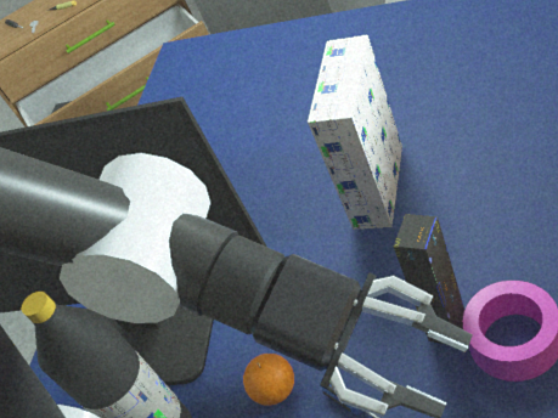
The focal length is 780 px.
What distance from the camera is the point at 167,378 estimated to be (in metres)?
1.10

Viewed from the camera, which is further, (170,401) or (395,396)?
(170,401)

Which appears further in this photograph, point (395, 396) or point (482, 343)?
point (482, 343)

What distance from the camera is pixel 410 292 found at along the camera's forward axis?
57.0cm

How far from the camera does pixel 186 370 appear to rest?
109.5 centimetres

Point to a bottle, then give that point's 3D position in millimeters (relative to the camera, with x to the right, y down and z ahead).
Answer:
(108, 378), at (-191, 191, 889)

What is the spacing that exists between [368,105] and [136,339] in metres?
0.48

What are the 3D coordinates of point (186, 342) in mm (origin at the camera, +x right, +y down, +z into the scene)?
(-132, 190, 1127)

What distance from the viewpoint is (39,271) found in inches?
41.74

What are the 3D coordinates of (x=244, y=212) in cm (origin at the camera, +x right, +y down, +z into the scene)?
(-4.0, 0.4, 92.3)

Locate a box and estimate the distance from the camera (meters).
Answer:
[356, 133], 1.014 meters

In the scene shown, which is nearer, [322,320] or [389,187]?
[322,320]

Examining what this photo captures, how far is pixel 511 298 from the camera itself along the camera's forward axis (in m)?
0.96

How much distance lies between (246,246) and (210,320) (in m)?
0.58

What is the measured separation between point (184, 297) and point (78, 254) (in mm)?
81

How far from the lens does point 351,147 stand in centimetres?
103.7

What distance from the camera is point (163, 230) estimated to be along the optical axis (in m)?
0.57

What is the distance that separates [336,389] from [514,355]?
0.42 metres

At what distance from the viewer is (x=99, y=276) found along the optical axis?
1.875 ft
